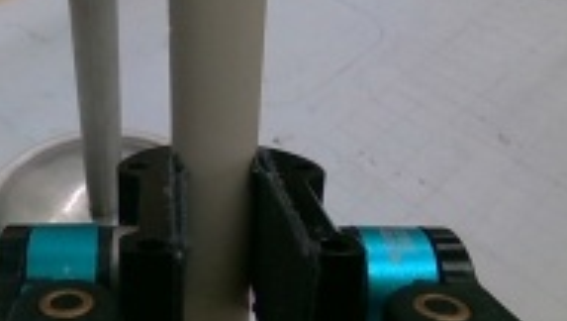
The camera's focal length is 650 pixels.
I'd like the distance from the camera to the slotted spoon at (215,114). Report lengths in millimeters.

90 mm.

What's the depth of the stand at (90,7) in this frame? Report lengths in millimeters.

235 mm.

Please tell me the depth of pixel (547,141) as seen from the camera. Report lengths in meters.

0.452 m.

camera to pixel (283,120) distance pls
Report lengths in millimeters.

426 mm.

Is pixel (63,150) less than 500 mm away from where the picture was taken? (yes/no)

Yes.

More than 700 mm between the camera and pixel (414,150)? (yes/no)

No.

